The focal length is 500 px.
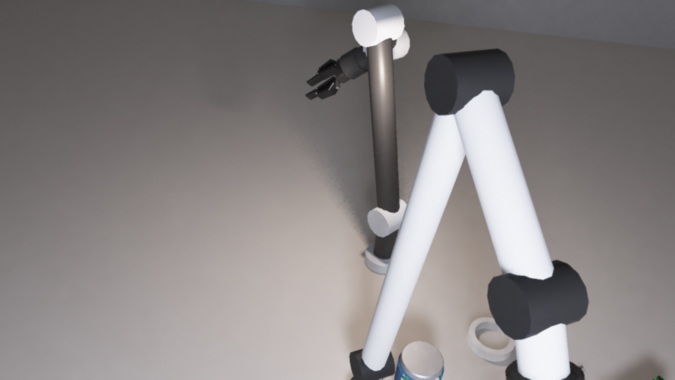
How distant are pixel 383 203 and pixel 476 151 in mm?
704

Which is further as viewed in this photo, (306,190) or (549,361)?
(306,190)

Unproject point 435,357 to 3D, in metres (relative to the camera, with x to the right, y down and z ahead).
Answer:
(0.184, 0.313, 0.930)

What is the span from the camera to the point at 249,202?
148.3 centimetres

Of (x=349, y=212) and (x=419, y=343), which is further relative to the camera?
(x=349, y=212)

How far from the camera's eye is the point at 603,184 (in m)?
1.670

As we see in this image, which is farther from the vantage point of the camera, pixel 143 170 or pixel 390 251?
pixel 143 170

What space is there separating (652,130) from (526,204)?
191.8 cm

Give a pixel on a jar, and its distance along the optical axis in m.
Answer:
(419, 363), 0.917 m

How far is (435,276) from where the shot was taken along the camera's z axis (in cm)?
127.6

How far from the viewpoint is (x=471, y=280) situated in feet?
4.173

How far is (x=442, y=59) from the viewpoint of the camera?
477 mm

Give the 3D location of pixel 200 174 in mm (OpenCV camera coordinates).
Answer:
(-437, -49, 1587)

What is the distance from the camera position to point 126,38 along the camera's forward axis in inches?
99.30

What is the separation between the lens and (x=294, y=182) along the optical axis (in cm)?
158.1

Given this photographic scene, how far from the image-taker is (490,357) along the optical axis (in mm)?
1071

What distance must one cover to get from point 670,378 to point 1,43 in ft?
9.508

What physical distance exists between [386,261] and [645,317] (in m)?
0.637
